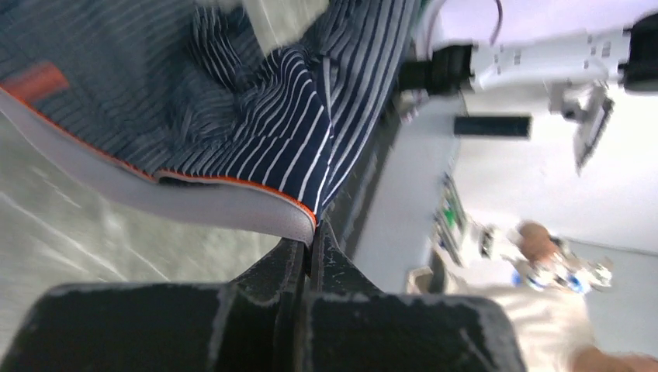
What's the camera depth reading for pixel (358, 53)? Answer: Approximately 0.179 m
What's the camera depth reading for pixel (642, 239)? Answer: Approximately 1.969 m
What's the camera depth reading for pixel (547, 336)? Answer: Approximately 1.020 m
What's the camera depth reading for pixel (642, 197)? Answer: Approximately 1.644 m
